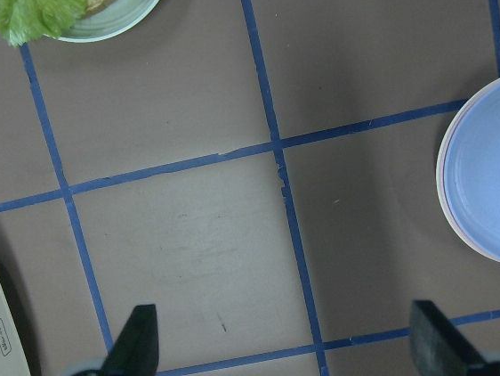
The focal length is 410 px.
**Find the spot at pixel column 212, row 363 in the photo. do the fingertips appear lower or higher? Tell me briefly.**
The fingertips are higher in the photo.

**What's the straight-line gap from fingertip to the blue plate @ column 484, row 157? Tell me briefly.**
That's about 36.2 cm.

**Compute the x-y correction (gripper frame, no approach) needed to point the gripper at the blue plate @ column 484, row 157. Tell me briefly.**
You'd move 23.1 cm right and 3.4 cm up.

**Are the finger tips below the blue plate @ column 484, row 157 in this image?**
Yes.

